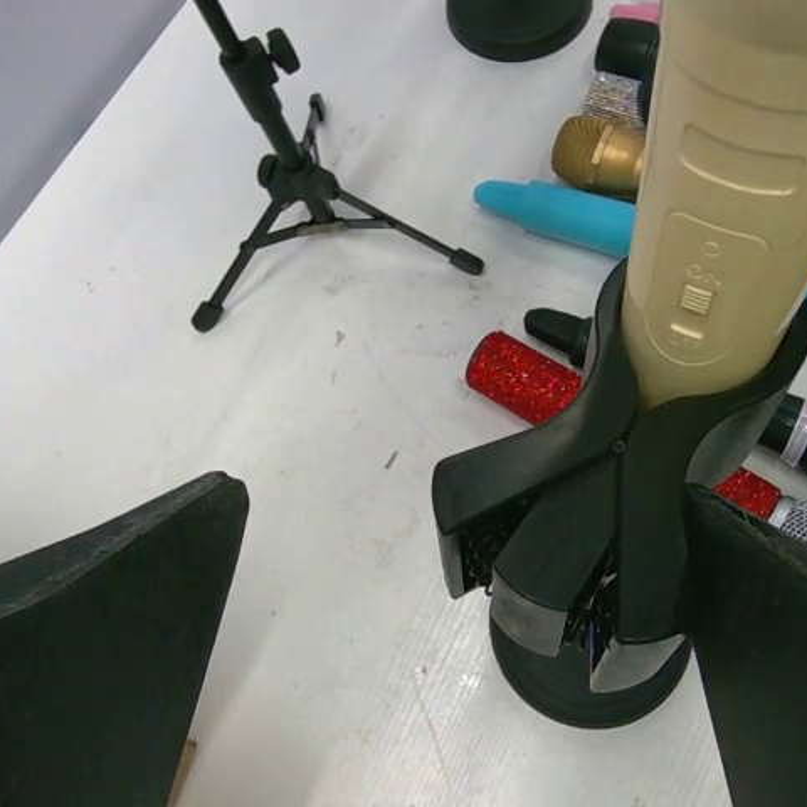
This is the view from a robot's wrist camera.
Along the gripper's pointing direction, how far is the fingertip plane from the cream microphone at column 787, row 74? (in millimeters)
30 mm

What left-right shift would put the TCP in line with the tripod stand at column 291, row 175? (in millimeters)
left by 111 mm

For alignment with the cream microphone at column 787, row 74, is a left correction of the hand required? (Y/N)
N

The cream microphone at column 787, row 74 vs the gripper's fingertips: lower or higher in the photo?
higher

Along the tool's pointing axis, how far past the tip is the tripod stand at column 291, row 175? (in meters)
0.304 m

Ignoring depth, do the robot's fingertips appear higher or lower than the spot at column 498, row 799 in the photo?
higher

